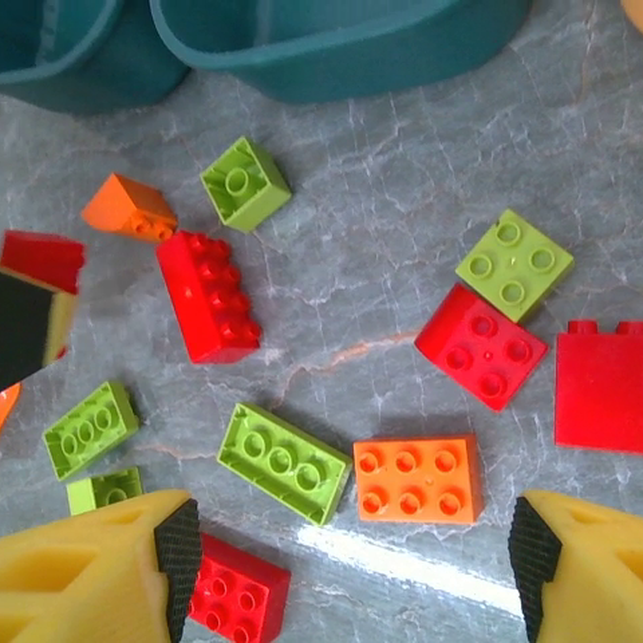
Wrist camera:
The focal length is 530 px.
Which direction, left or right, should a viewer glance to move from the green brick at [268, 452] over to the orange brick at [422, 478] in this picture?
right

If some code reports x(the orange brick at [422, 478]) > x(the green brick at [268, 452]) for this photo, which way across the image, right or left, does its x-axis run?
right

